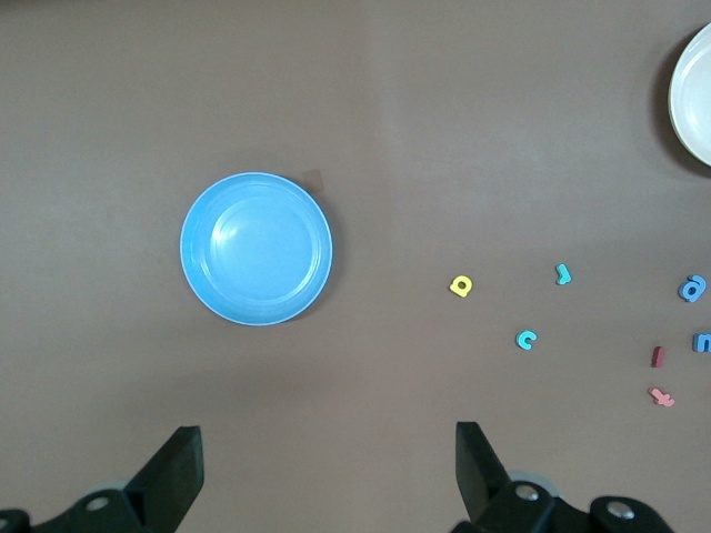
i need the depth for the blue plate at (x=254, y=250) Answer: 57.5 centimetres
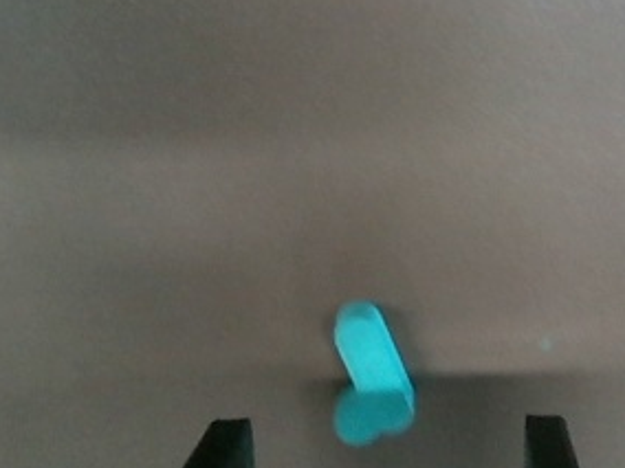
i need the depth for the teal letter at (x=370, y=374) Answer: 16.9 centimetres
